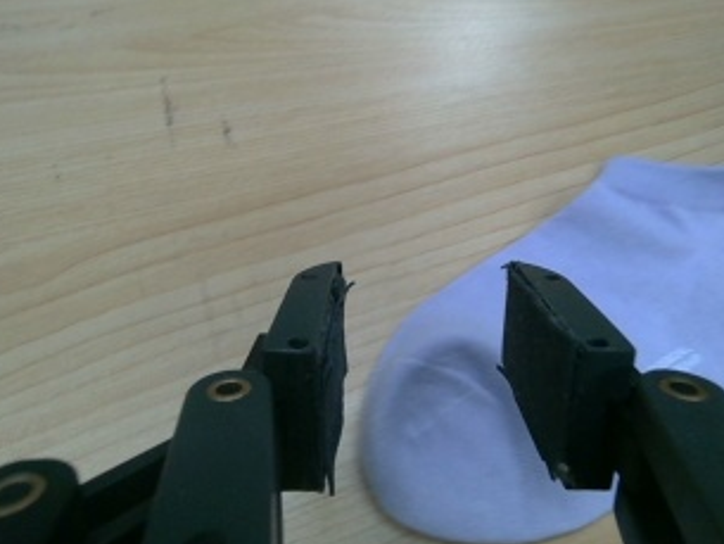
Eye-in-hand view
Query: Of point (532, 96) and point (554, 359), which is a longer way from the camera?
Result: Point (532, 96).
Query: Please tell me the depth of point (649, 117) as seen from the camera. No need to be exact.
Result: 22 centimeters.
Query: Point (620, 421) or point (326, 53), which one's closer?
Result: Point (620, 421).
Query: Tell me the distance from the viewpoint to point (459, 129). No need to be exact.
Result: 21 centimeters.
